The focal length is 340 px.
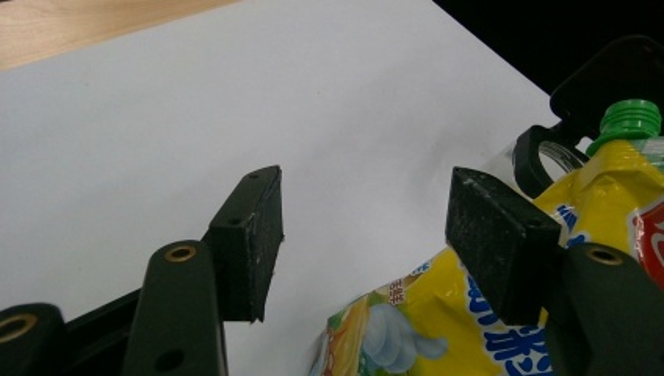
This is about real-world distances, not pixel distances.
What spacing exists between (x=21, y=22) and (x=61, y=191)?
0.541ft

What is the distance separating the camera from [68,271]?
181mm

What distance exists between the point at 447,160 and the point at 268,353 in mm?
245

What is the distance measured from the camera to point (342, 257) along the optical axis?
245 mm

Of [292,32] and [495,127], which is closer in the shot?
[292,32]

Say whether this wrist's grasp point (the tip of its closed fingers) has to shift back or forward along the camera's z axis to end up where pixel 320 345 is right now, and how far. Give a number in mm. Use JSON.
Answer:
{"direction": "forward", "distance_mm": 94}

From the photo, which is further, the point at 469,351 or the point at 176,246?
the point at 469,351

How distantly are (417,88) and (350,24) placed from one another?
0.112 meters

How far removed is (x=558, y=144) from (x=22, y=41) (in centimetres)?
42.8

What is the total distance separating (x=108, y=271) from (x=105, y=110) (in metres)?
0.117

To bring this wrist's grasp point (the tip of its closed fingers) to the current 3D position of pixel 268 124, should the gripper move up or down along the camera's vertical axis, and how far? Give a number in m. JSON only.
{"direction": "up", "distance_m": 0.059}

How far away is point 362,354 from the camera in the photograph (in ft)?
0.497

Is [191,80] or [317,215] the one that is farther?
[191,80]

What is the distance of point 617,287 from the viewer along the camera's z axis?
0.198ft

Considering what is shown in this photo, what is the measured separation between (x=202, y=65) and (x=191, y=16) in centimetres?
6.3

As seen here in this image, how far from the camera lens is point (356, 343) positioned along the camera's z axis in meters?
0.158

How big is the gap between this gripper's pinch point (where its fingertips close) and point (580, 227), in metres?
0.077

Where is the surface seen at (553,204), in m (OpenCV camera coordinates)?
(0.089, 0.007, 0.135)

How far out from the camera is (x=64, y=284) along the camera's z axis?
0.583ft

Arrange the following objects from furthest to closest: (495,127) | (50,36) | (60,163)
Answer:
(495,127)
(50,36)
(60,163)

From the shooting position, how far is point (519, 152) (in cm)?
26.8

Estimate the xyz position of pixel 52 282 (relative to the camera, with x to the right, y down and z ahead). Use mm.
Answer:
(-145, 50, 176)

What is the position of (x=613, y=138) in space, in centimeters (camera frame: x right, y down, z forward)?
(10.2, -1.8, 12.1)

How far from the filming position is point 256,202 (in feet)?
0.273

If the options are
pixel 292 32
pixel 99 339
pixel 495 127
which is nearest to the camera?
pixel 99 339

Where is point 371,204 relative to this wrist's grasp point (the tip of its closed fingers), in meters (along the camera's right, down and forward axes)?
(0.023, 0.007, 0.166)

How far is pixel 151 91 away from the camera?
0.257 m
